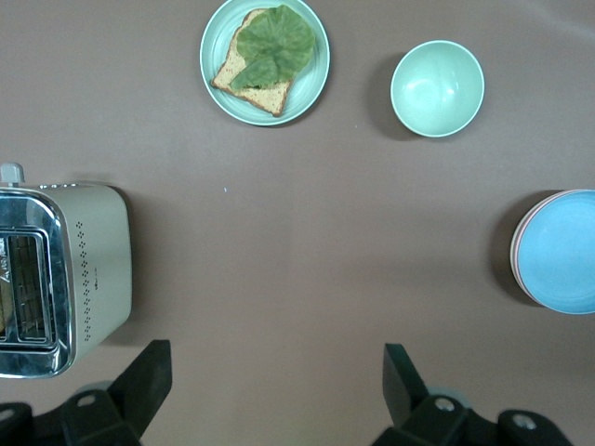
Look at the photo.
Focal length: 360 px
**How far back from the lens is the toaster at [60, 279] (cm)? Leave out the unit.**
44.8

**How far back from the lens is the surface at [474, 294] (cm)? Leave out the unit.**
61.7

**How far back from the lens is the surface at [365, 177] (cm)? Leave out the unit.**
59.4

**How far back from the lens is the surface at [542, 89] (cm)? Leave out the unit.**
56.5

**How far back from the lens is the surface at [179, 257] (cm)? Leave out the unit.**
62.3

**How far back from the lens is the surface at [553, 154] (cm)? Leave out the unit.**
57.9

